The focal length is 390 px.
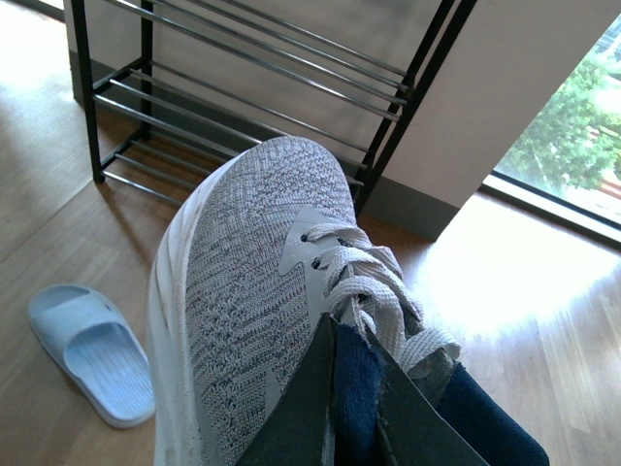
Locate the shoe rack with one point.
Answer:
(263, 68)

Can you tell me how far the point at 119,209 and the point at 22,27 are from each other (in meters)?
0.693

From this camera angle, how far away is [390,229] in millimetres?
975

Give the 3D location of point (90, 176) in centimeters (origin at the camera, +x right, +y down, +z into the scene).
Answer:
(-44.5, -12.5, 77.5)

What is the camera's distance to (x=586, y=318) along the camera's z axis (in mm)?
990

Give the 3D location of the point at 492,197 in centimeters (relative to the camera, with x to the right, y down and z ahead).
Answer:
(59.9, -13.3, 127.1)

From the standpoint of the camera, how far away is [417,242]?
0.980m

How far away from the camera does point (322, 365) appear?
0.249 feet

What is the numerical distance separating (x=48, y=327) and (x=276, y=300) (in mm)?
567

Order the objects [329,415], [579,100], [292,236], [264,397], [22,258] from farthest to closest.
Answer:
[579,100]
[22,258]
[292,236]
[264,397]
[329,415]

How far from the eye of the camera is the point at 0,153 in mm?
742

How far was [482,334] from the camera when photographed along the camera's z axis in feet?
2.708

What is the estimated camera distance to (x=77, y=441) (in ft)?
1.579

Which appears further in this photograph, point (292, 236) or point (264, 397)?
point (292, 236)

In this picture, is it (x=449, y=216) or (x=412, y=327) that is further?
(x=449, y=216)

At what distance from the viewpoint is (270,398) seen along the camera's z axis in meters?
0.106

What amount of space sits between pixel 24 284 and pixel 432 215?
80.9 centimetres
